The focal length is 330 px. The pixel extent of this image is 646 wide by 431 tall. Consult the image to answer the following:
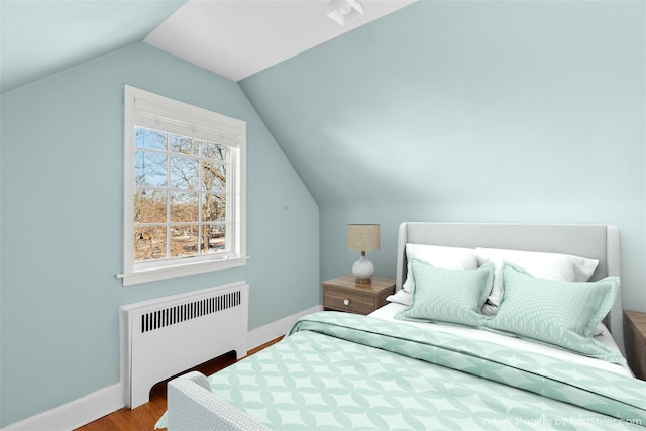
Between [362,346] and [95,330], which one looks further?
[95,330]

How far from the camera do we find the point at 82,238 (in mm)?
1949

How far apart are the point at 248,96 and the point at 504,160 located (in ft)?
7.14

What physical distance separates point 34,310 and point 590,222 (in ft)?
11.3

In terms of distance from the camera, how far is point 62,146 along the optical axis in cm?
187

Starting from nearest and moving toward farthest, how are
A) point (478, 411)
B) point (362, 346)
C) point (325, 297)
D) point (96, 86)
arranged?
point (478, 411) < point (362, 346) < point (96, 86) < point (325, 297)

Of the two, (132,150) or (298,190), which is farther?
(298,190)

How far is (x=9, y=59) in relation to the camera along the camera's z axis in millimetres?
1233

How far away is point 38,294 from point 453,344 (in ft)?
7.13

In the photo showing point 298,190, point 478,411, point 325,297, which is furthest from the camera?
point 298,190

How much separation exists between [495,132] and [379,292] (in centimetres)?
144

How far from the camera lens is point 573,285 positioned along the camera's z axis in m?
1.69

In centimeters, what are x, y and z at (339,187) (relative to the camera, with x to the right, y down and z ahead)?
(17, -29, 334)

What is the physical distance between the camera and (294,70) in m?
2.51

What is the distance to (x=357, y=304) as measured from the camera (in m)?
2.70

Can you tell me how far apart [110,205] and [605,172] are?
3134 millimetres

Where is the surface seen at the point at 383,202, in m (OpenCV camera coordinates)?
(0.59, -0.13, 3.21)

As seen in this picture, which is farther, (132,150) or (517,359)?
(132,150)

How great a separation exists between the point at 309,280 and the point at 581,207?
2.51 metres

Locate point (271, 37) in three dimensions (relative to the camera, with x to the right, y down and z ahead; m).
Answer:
(-0.34, -1.16, 2.13)

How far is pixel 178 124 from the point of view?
2436 mm

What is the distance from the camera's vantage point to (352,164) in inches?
119

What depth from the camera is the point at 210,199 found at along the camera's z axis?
9.11 feet
